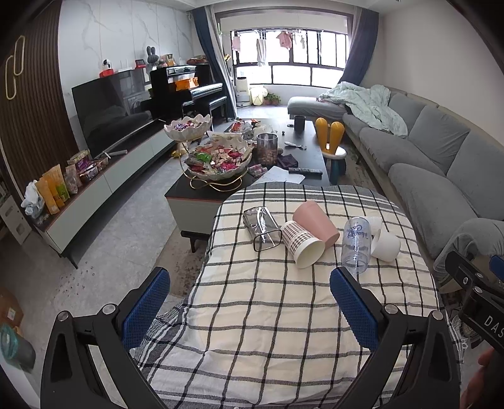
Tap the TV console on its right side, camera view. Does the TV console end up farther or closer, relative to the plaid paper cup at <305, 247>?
Farther

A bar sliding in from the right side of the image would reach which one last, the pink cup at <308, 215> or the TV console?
The TV console

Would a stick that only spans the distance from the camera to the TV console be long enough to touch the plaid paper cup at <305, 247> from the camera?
Yes

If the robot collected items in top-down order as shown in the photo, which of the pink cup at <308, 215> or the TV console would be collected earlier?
The TV console

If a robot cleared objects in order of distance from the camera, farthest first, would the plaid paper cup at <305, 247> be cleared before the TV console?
No

